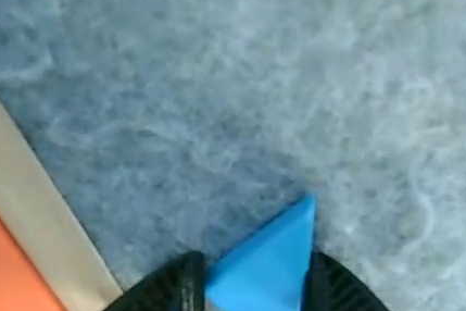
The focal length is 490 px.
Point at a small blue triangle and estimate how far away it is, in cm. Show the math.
Pixel: (272, 252)
Edges: (208, 272), (304, 283)
Apparent size = √((304 − 208)² + (283 − 272)²) = 97 px
Real size ≈ 2.2 cm
Depth = focal length × real size / apparent size = 490 × 2.2 / 97 = 11.1 cm
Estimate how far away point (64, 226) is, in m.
0.107
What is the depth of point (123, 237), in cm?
11.5
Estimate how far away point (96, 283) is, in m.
0.113
